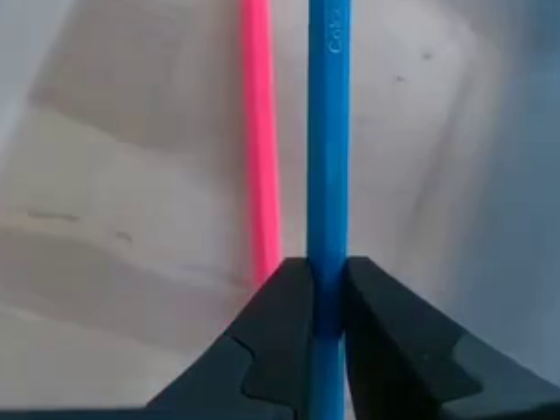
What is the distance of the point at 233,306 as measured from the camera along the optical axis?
6.39 inches

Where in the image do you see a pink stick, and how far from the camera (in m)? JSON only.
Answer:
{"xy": [255, 67], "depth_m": 0.157}

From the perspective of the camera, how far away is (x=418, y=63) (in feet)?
0.584

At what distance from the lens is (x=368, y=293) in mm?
90

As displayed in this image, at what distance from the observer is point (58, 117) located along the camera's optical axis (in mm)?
142

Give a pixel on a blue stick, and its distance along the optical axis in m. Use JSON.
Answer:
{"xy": [331, 32], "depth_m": 0.097}

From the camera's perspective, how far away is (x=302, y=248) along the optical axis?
0.166 meters

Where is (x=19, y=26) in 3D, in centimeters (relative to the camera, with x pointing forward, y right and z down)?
(13.7, -6.1, -4.3)

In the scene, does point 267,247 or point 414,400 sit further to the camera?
point 267,247

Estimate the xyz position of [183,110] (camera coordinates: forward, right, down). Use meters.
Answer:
(0.155, -0.025, -0.026)

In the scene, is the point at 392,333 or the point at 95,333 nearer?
the point at 392,333

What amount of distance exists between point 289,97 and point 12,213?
7.6cm

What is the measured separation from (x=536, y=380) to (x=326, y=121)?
2.02 inches

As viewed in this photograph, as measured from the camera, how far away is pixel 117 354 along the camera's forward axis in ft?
0.492

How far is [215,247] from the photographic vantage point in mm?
160

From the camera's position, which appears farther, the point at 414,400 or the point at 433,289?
the point at 433,289

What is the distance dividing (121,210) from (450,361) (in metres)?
0.101

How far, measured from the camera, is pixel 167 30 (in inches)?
5.97

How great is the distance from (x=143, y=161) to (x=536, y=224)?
0.407ft
